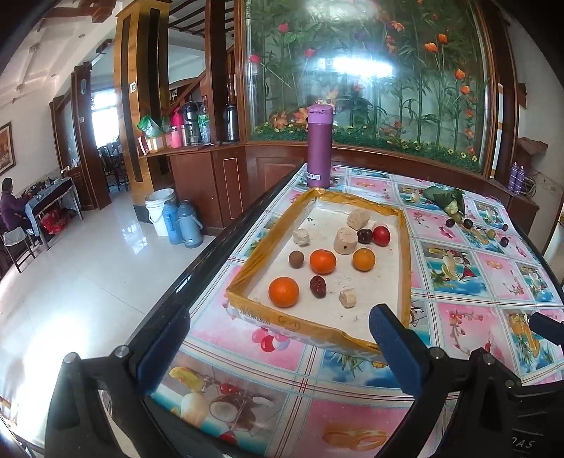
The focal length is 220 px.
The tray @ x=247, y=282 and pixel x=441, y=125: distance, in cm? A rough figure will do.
158cm
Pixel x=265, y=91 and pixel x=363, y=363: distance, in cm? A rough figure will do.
156cm
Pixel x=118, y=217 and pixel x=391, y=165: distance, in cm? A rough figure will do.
301cm
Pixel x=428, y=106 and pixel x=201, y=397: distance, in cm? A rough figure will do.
167cm
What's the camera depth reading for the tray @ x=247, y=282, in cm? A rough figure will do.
25cm
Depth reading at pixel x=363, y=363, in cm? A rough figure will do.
18cm
